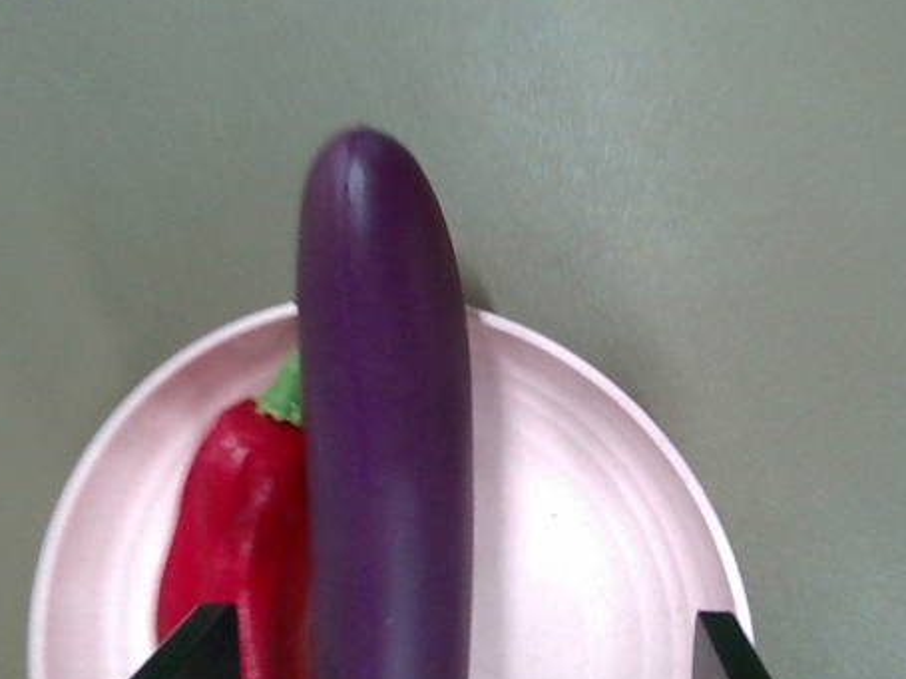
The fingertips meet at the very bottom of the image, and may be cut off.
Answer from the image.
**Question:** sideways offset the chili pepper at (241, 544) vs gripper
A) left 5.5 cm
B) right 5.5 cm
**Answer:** A) left 5.5 cm

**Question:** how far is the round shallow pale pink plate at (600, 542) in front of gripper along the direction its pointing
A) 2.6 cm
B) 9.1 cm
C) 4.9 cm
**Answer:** C) 4.9 cm

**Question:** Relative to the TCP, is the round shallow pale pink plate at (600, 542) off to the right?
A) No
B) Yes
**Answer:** B) Yes

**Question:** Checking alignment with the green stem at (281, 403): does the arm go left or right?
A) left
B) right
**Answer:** A) left

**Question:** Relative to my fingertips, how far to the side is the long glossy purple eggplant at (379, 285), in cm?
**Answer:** Left 1.7 cm

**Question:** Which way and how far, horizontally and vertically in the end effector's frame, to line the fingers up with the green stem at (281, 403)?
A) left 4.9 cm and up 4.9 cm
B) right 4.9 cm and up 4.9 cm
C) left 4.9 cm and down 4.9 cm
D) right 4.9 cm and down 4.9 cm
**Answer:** A) left 4.9 cm and up 4.9 cm

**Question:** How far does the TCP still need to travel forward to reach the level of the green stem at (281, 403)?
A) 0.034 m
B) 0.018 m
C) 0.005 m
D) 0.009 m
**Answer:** A) 0.034 m

